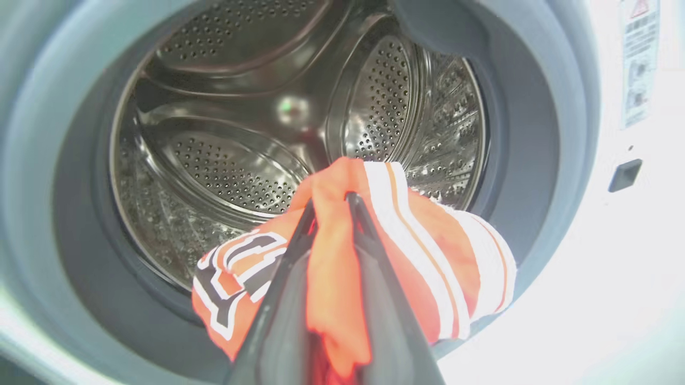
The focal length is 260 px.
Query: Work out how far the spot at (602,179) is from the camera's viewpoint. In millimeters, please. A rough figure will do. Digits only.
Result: 181
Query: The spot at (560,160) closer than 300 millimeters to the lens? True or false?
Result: true
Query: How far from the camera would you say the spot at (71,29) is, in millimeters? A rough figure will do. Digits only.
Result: 84
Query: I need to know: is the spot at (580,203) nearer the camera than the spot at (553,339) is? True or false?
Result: true
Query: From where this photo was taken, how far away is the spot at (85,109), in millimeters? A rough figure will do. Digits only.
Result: 103
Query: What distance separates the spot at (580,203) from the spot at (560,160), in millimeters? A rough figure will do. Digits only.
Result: 58
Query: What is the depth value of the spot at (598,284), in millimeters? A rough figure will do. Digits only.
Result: 228
